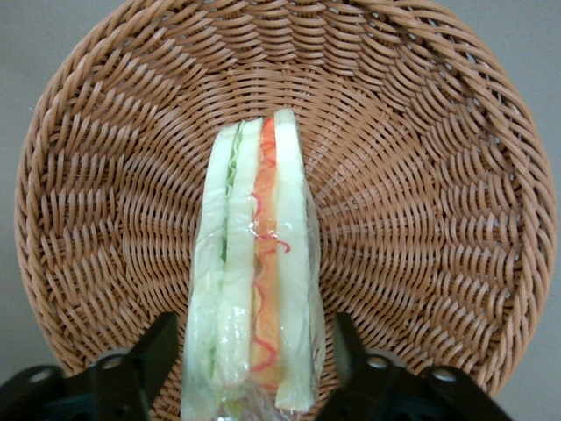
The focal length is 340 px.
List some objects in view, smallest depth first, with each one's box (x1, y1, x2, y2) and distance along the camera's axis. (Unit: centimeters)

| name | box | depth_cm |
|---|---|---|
| wrapped sandwich | [181, 110, 325, 421] | 12.0 |
| brown wicker basket | [16, 0, 557, 405] | 21.1 |

